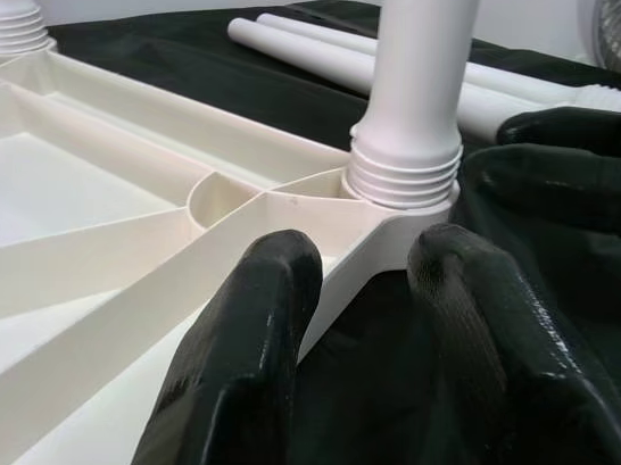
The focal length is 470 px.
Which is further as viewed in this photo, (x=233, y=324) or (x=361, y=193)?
(x=361, y=193)

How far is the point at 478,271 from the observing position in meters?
0.071

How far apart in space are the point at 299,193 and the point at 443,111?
7.0 cm

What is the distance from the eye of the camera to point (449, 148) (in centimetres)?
18.3

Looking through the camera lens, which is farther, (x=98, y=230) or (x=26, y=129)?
(x=26, y=129)

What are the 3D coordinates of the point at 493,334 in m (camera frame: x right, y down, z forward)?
(0.025, 0.014, 0.063)

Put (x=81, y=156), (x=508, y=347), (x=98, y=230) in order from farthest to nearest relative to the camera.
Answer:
(x=81, y=156)
(x=98, y=230)
(x=508, y=347)

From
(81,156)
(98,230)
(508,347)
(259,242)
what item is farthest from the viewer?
(81,156)

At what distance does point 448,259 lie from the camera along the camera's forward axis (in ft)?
0.257

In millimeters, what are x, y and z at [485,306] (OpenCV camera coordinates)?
(25, 11, 66)

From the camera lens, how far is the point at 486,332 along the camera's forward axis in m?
0.064

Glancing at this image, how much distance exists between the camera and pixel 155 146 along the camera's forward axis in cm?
24.0

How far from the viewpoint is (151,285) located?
0.161 meters

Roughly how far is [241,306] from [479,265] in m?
0.037

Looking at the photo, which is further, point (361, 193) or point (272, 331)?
point (361, 193)

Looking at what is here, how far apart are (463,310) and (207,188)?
158mm

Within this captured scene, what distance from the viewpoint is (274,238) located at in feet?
0.298

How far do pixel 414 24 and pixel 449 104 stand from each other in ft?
0.113

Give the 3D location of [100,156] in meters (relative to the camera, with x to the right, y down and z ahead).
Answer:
(-0.122, -0.044, 0.271)

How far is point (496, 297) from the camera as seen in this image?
0.066 meters

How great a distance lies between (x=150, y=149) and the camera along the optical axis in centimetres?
24.2

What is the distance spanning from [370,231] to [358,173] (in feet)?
0.086

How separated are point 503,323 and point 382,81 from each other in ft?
0.437
